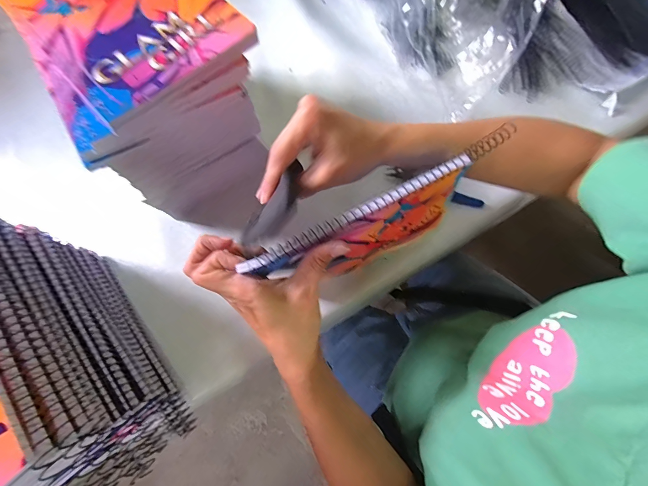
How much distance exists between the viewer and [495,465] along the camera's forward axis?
0.682 ft

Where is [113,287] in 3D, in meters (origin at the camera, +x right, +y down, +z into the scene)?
(-0.233, 0.049, 0.349)

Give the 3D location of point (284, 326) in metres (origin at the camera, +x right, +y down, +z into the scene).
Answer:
(-0.030, 0.064, 0.241)

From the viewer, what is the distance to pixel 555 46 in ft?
1.493

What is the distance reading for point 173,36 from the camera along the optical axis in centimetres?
26.9

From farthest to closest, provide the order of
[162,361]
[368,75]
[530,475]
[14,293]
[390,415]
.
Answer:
[368,75], [390,415], [162,361], [14,293], [530,475]

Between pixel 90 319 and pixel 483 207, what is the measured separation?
0.433m

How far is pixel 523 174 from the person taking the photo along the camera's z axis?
285mm

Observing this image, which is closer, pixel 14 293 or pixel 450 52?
pixel 14 293

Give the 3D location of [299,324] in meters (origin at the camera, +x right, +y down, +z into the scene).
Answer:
(-0.019, 0.062, 0.243)

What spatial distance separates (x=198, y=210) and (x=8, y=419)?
0.276 m

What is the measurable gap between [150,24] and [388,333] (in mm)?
488

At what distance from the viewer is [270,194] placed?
0.862 feet

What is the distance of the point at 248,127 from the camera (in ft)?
1.164

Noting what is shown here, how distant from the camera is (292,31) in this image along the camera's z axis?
474mm

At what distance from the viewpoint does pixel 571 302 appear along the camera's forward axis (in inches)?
10.19

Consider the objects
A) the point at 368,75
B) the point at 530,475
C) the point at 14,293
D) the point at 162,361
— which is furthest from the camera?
the point at 368,75

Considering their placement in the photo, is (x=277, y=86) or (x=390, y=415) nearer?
(x=390, y=415)

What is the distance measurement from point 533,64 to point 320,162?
0.409 meters

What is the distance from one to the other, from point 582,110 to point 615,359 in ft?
1.291

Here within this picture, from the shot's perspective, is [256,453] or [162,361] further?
[256,453]

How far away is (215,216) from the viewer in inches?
16.23

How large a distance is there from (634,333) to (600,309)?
33 millimetres
